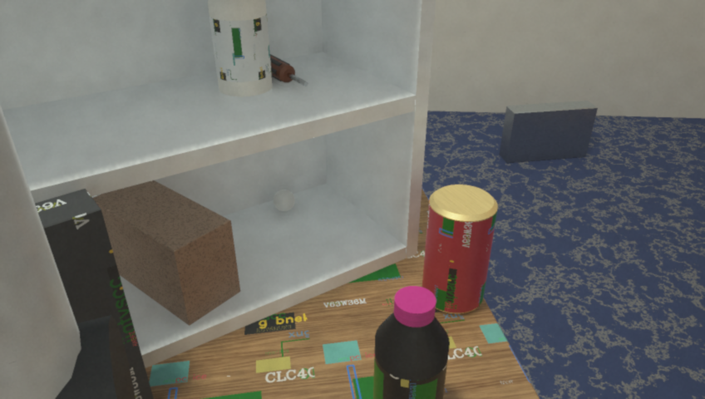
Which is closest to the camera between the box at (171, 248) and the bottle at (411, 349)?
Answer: bottle
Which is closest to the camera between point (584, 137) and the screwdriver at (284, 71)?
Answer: screwdriver at (284, 71)
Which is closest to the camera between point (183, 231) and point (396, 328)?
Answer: point (396, 328)
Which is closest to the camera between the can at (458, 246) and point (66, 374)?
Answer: point (66, 374)
